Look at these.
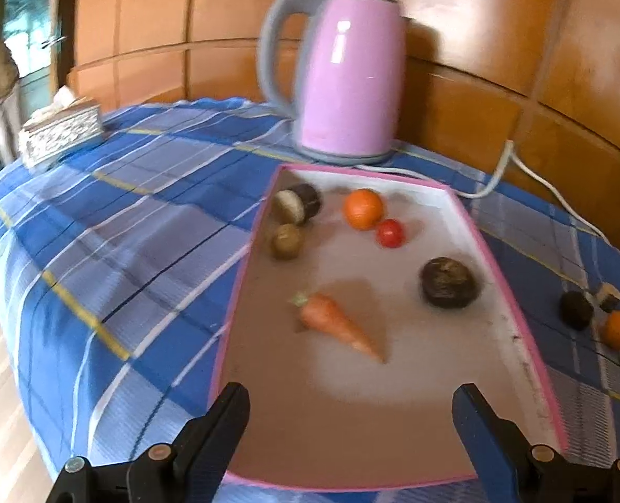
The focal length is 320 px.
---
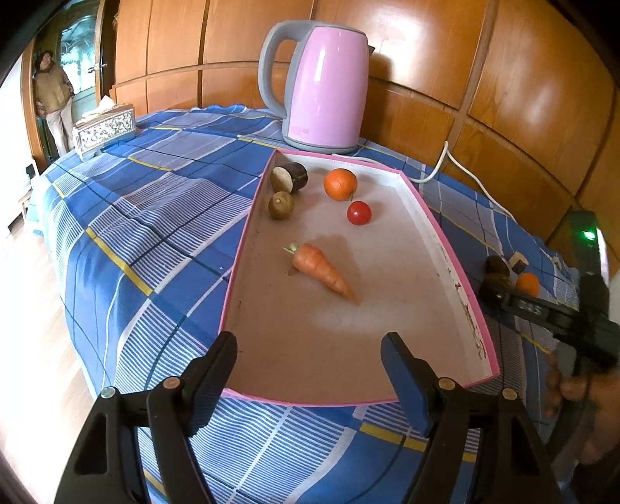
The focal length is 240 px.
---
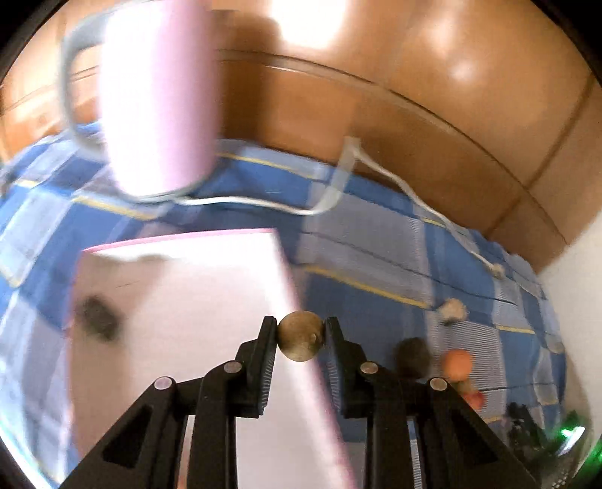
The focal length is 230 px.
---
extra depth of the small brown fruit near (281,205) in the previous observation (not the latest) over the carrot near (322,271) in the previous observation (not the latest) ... 4.0 cm
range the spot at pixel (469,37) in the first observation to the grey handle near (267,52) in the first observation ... 33.1 cm
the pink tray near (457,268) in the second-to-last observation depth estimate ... 19.3 cm
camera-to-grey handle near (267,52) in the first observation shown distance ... 35.0 cm
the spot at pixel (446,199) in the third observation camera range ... 38.7 cm
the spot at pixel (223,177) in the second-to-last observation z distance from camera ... 28.7 cm
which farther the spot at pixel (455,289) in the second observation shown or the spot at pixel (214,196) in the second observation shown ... the spot at pixel (214,196) in the second observation shown
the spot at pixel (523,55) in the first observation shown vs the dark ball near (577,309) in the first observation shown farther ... the spot at pixel (523,55) in the first observation shown
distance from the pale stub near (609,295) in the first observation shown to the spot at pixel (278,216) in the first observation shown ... 38.7 cm
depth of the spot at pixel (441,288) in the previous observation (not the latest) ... 20.7 cm
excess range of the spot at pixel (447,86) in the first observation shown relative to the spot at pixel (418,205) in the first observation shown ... 12.0 cm
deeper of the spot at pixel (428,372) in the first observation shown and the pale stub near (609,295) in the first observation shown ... the pale stub near (609,295) in the first observation shown
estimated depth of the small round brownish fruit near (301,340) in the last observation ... 10.9 cm
